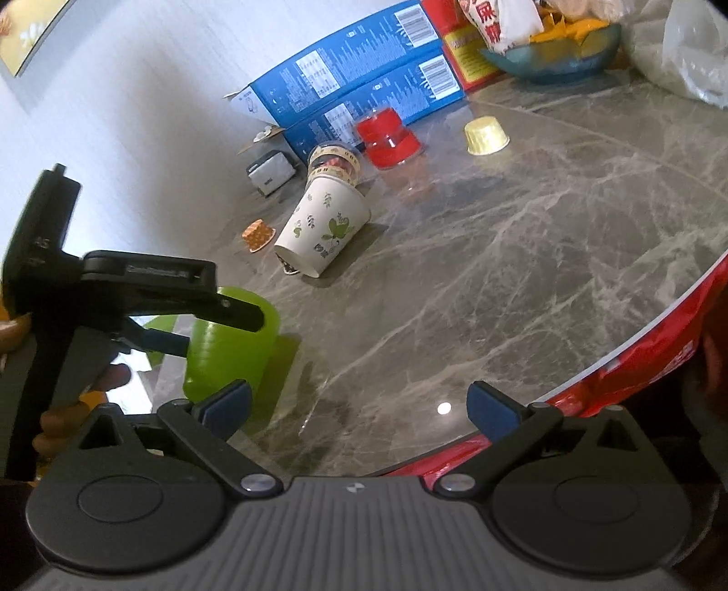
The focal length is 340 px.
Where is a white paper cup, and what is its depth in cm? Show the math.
Position in the image: (332, 210)
Edges: (296, 208), (346, 243)
Size in pixels = √((346 − 296)² + (243 − 208)²) = 61 px
Physical size ≈ 5.9 cm
Distance = focal length × physical size ÷ size in pixels = 340 × 5.9 ÷ 61 = 32.9 cm
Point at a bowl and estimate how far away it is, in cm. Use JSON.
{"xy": [559, 60], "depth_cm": 30.8}
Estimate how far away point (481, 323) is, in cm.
19.5
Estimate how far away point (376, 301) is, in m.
0.261
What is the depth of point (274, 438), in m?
0.220
